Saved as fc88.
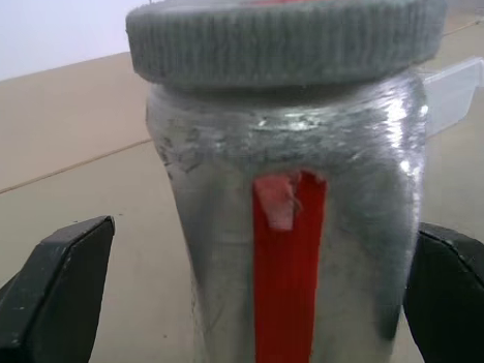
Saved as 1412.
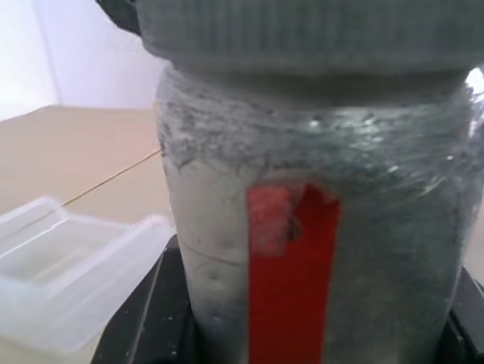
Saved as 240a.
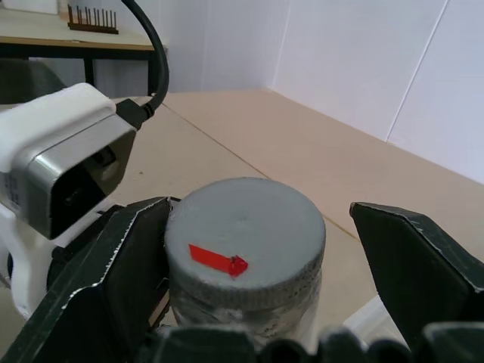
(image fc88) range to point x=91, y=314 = 7.8 centimeters.
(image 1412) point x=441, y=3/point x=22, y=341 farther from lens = Point x=22, y=341.
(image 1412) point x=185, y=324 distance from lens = 6.2 centimeters.
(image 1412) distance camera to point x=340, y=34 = 5.2 centimeters.
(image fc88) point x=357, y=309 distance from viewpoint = 6.9 centimeters.
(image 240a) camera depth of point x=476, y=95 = 53.2 centimeters.
